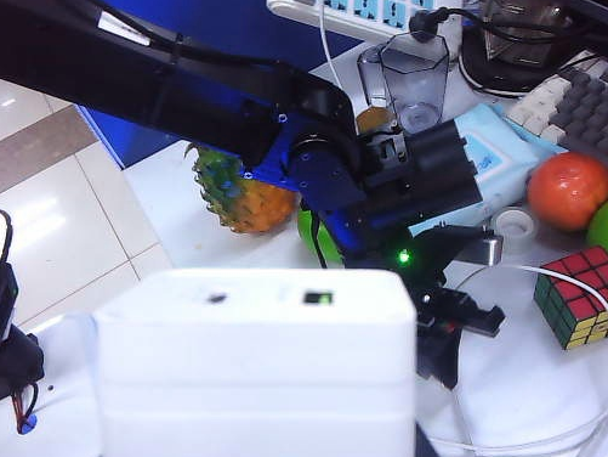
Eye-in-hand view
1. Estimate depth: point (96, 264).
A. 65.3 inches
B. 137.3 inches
A
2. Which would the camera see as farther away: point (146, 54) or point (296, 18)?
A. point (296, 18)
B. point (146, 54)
A
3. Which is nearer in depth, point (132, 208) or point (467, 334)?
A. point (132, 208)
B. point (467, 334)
B
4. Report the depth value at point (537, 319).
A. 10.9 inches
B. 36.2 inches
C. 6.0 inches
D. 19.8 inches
D
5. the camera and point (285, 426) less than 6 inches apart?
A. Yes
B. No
A
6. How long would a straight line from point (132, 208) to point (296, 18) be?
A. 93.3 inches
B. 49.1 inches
B
